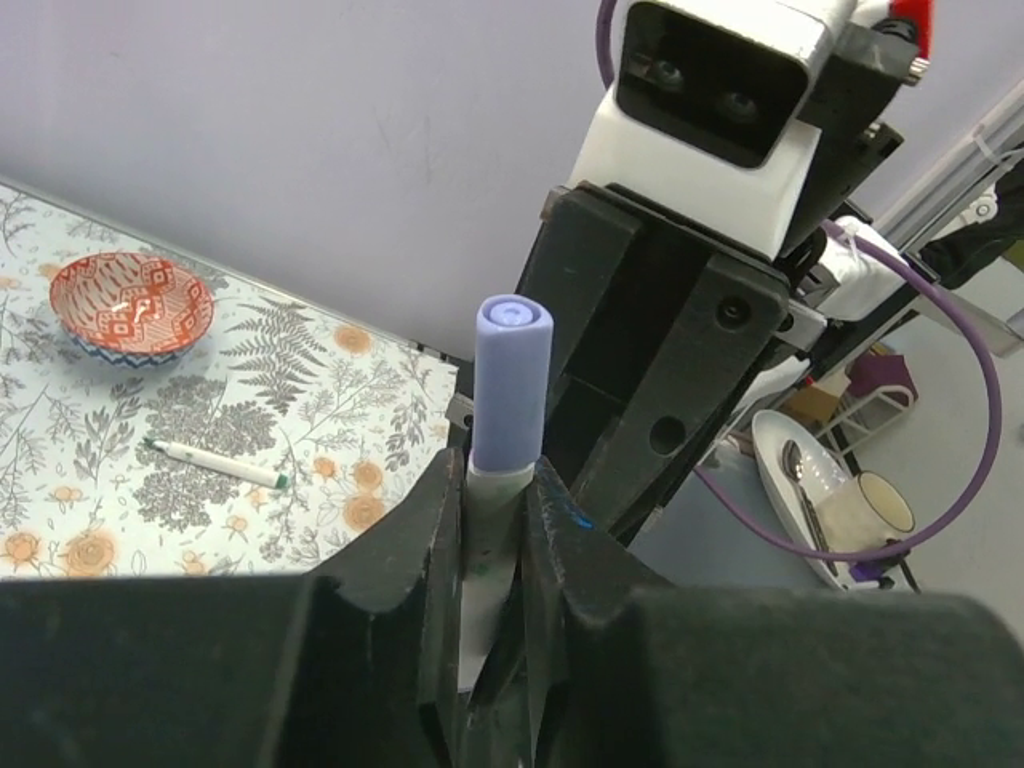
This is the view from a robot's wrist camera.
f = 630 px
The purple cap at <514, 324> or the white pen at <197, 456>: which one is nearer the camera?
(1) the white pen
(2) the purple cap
(2)

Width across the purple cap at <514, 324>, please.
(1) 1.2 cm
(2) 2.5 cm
(1)

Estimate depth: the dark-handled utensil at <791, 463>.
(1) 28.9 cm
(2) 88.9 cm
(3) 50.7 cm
(2)

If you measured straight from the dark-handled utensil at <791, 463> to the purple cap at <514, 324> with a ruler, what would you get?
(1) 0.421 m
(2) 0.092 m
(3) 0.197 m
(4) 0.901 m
(4)

